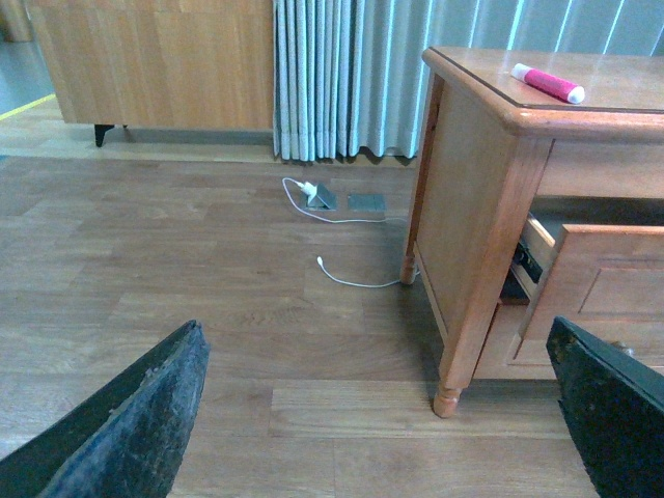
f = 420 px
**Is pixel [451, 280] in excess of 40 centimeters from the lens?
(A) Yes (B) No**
A

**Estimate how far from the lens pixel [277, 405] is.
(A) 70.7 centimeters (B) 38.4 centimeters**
A

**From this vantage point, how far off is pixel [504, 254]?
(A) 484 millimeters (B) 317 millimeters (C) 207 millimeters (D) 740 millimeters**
A

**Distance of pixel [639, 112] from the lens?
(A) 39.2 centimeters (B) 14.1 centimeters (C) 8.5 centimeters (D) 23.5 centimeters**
A

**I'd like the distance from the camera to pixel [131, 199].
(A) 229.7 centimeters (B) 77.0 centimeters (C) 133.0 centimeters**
C

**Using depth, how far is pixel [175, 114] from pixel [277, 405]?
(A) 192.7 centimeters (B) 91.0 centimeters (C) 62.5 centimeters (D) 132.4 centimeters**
D

